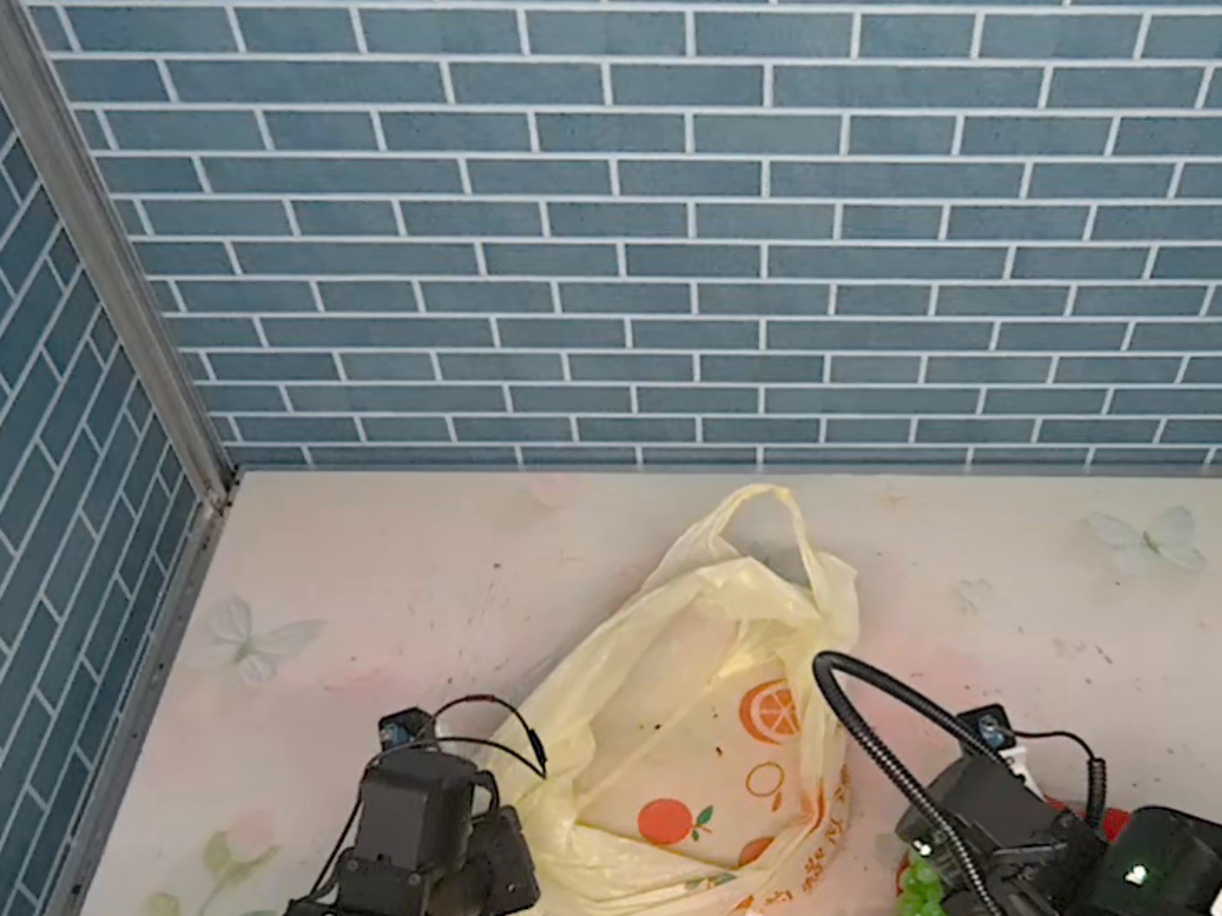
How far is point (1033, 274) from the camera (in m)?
1.10
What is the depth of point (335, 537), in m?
1.19
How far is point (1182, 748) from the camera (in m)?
1.04
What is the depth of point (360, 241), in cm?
105.7
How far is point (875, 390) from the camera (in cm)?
118.7
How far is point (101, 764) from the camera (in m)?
1.07
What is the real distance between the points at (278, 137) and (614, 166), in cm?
27.0
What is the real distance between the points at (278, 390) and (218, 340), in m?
0.08
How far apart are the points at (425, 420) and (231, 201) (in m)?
0.28
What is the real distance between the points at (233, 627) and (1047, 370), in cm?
79.6
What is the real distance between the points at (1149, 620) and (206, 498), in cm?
94.6
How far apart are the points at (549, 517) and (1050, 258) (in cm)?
52.7
